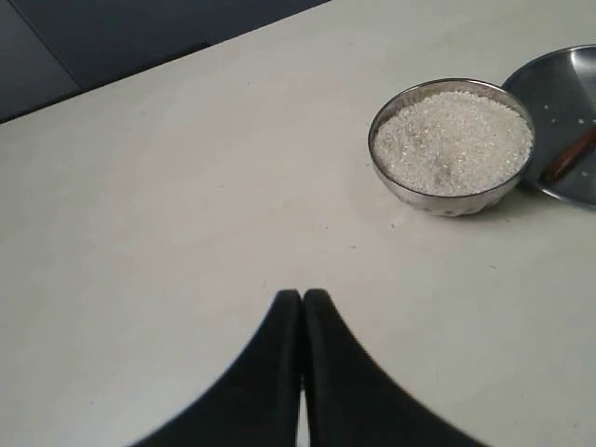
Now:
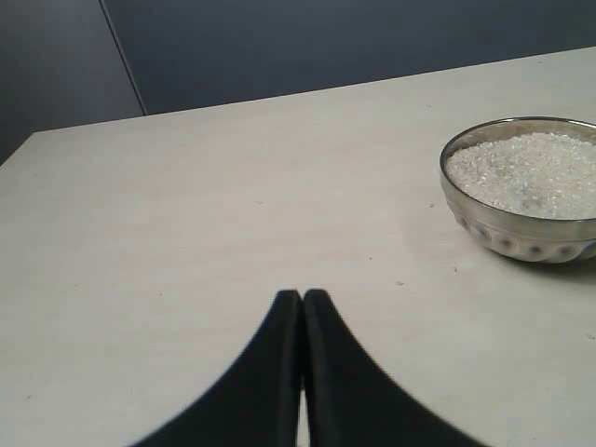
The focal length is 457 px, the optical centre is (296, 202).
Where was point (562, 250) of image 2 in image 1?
[467, 210]
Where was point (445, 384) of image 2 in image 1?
[395, 327]
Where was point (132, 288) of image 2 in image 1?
[138, 293]
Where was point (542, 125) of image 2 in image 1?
[447, 84]
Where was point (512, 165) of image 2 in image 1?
[426, 129]
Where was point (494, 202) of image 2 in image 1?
[414, 183]
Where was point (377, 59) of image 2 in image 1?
out of view
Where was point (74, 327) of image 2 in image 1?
[104, 338]
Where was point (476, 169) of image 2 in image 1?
[398, 143]
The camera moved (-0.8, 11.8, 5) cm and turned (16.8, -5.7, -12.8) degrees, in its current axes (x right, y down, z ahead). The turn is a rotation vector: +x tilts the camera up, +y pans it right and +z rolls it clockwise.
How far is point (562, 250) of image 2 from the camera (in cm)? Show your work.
Same point in image 1: (467, 210)
Lens distortion: small
Corrected for the turn = (467, 210) rotated by (-16.8, 5.7, 12.8) degrees = (511, 400)
Disparity in y = 400 - 250 = 150 px
Pixels from centre = 400 - 202 = 198 px
Depth = (focal length * move down - pixels from centre * move ahead) / disparity = (457 * 11.8 - 198 * 5) / 150 = (5392.6 - 990) / 150 = 4402.6 / 150 = 29.4 cm
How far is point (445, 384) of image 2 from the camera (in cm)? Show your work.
Same point in image 1: (395, 327)
Lens distortion: small
Corrected for the turn = (395, 327) rotated by (-16.8, 5.7, 12.8) degrees = (410, 523)
Disparity in y = 523 - 384 = 139 px
Pixels from centre = 523 - 202 = 321 px
Depth = (focal length * move down - pixels from centre * move ahead) / disparity = (457 * 11.8 - 321 * 5) / 139 = (5392.6 - 1605) / 139 = 3787.6 / 139 = 27.2 cm
